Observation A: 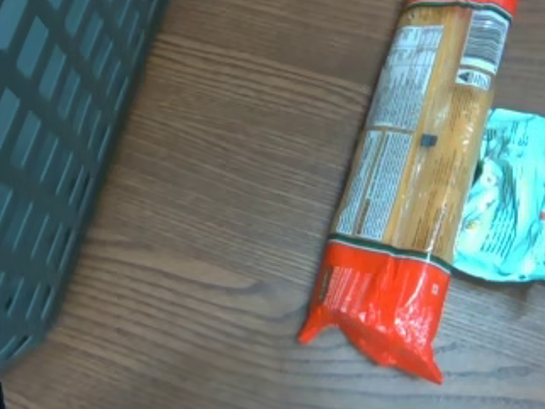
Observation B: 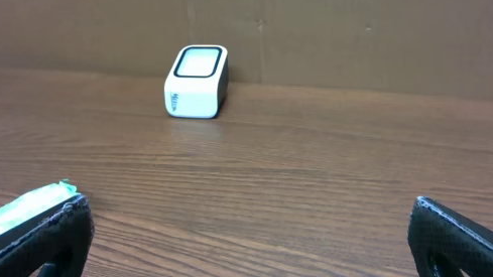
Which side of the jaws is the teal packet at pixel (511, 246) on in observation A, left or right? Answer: Right.
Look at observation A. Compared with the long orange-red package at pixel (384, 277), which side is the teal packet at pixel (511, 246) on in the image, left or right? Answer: Right.
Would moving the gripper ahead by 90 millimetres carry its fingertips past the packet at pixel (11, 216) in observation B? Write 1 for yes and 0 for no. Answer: 0
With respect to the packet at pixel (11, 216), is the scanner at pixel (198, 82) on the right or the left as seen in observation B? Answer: Right.
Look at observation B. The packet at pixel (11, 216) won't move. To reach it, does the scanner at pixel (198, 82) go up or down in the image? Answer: Down.
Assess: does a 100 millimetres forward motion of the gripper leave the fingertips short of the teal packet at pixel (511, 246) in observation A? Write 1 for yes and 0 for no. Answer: 1
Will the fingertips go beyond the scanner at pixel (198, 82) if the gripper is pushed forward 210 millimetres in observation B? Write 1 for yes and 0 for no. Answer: 0
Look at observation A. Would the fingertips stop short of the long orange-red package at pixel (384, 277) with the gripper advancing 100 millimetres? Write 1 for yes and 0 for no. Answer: 1
